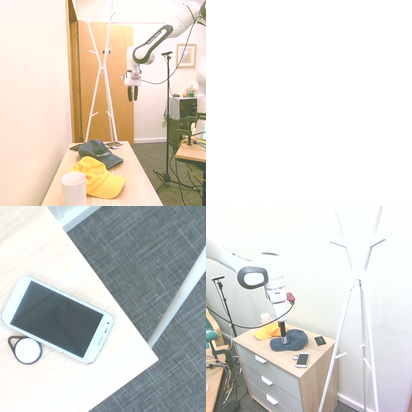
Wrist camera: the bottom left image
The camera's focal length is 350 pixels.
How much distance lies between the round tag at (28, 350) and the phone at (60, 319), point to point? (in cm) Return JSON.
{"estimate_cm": 5.7}

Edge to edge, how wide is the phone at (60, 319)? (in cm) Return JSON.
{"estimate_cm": 6.6}

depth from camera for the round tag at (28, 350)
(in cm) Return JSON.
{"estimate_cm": 43.5}

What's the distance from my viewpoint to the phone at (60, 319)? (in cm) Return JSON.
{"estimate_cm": 43.1}

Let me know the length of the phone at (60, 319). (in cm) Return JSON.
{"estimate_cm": 13.0}

